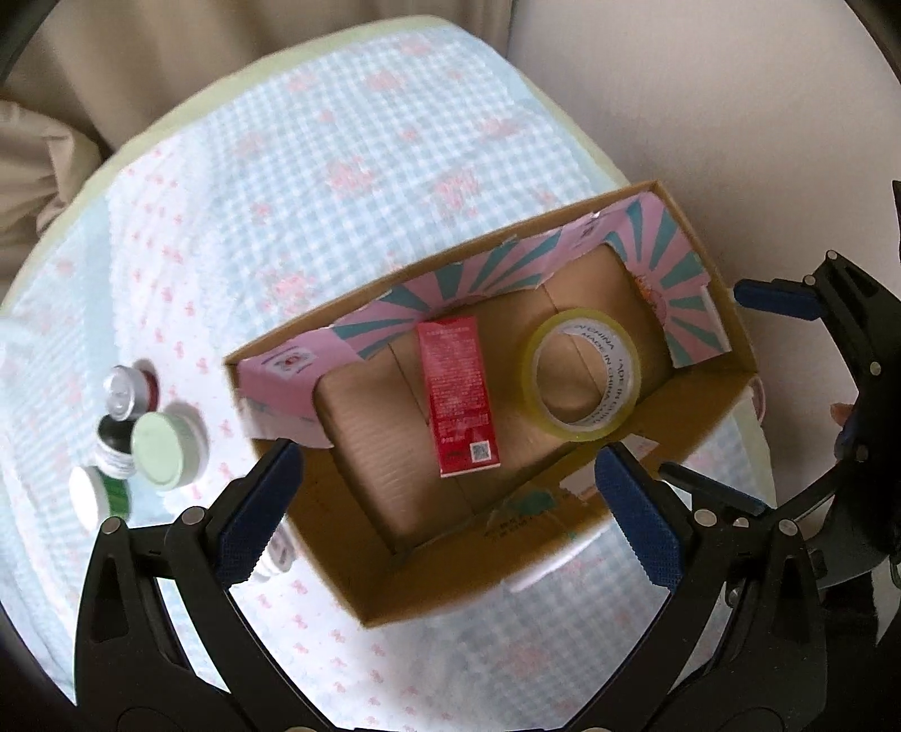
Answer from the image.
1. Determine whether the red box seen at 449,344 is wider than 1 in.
yes
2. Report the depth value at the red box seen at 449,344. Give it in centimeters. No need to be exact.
about 23 cm
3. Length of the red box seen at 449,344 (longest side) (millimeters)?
about 101 mm
